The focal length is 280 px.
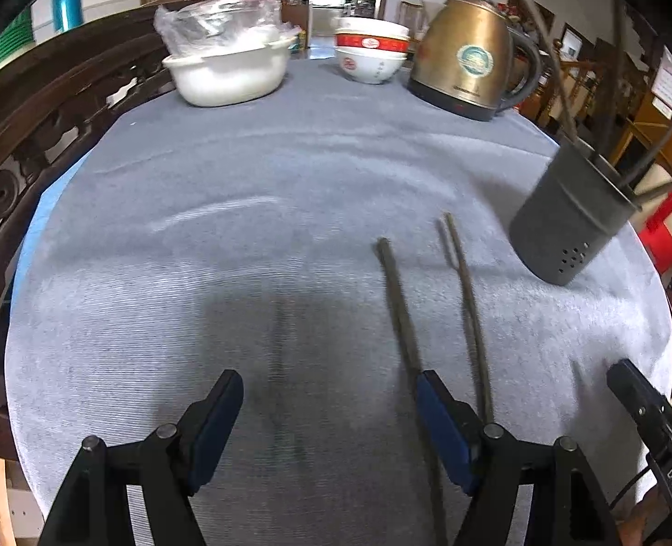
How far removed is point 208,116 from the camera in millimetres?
282

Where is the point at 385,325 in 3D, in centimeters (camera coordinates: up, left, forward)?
(-2.7, -2.6, 14.6)

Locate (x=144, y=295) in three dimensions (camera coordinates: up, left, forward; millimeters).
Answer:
(-11, 113, 140)

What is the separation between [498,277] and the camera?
17.3 cm

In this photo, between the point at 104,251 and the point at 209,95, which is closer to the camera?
the point at 104,251

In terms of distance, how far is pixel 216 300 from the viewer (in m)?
0.144

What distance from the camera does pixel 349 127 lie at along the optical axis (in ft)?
0.894

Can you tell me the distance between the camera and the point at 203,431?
6.8 cm

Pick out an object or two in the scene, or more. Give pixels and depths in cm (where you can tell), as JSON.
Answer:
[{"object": "holder", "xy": [568, 224]}, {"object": "grey cloth", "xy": [236, 178], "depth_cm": 20.8}]

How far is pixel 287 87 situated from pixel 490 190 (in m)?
0.309

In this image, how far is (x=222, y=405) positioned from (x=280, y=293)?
0.246 feet

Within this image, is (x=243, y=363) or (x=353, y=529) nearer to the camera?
(x=353, y=529)

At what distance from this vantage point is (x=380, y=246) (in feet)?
0.581

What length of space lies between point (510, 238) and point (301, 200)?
16.9cm

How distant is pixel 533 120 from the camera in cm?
213.8

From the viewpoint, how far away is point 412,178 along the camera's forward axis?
0.227 metres

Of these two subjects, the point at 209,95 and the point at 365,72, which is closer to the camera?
the point at 209,95

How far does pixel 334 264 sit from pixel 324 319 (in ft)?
0.119
